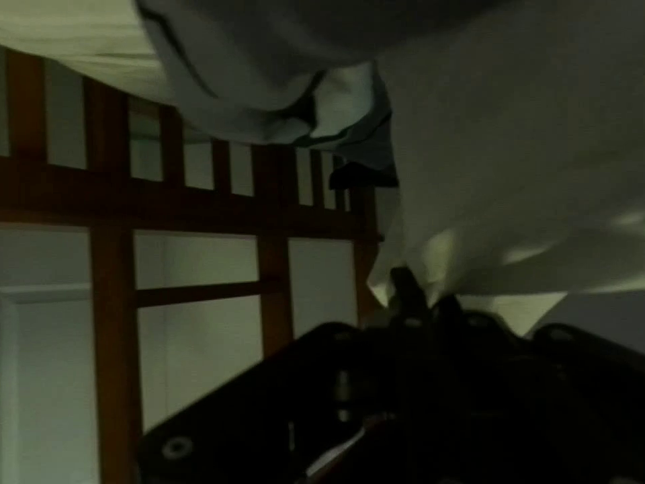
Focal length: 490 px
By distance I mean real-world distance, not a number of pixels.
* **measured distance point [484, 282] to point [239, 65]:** 11 cm.
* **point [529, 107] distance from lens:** 14 cm.
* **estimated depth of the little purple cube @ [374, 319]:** Little purple cube not found.
